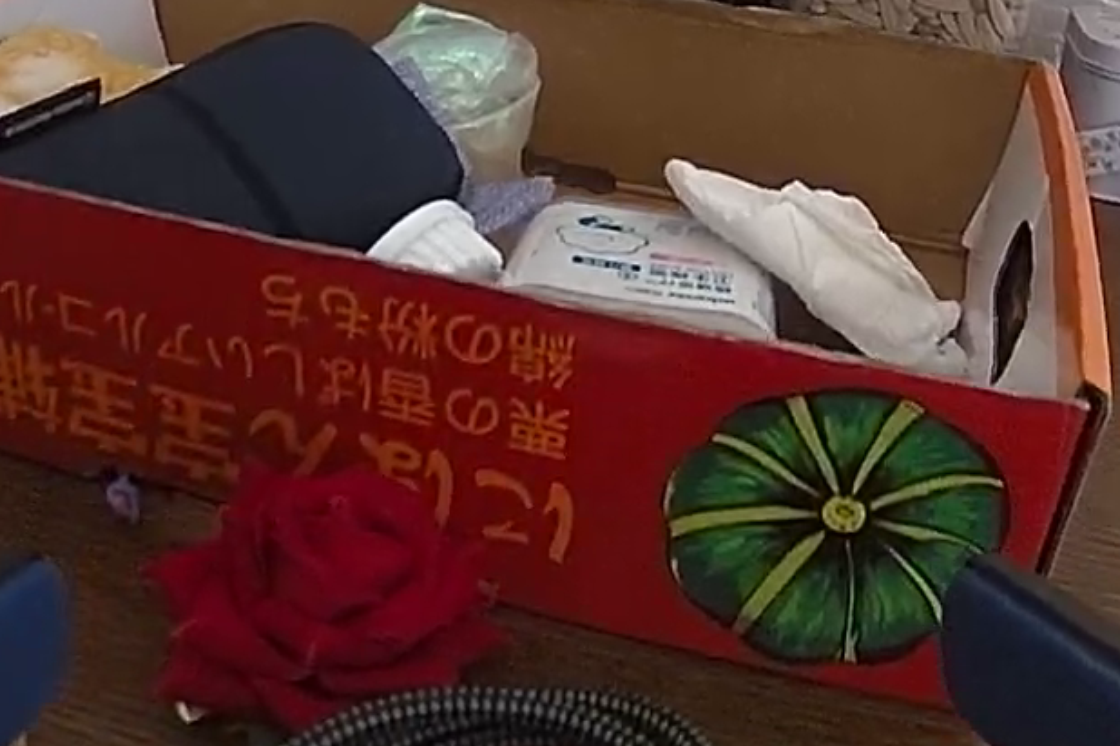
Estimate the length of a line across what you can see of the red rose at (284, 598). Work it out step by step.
Real span: about 5.4 cm
Endpoints: (168, 607), (484, 584)
Span in the image = sqrt((484 - 168)^2 + (607 - 584)^2) = 317 px
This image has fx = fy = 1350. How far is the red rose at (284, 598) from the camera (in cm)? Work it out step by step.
Distance = focal length * real span / span in the image = 1350 * 5.4 / 317 = 23.0 cm
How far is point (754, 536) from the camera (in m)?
0.23
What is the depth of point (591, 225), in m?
0.32
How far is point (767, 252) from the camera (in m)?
0.31
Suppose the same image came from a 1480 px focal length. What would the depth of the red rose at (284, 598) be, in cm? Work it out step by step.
Distance = focal length * real span / span in the image = 1480 * 5.4 / 317 = 25.2 cm
